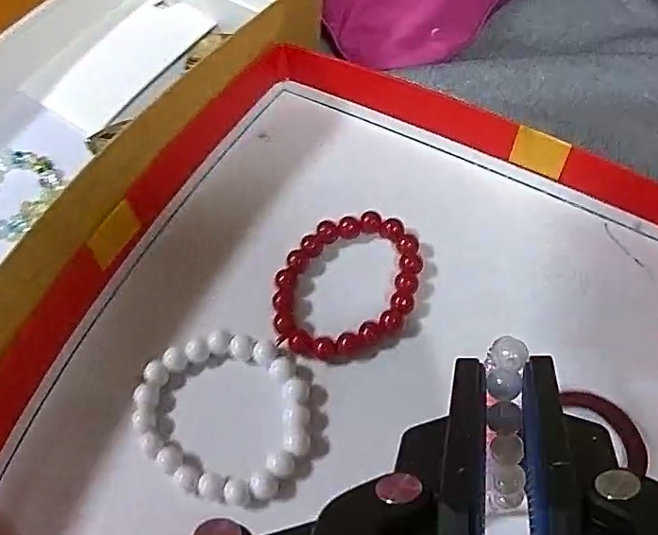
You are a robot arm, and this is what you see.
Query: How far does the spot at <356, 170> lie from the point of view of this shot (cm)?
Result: I'd say 26.2 cm.
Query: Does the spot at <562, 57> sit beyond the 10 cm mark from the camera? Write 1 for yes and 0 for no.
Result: 1
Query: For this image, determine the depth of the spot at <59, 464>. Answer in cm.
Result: Around 19.5 cm.
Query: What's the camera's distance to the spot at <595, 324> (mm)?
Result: Approximately 215 mm.
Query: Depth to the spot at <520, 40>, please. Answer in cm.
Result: I'd say 33.3 cm.
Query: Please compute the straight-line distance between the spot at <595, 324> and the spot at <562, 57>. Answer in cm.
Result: Estimated: 17.8 cm.
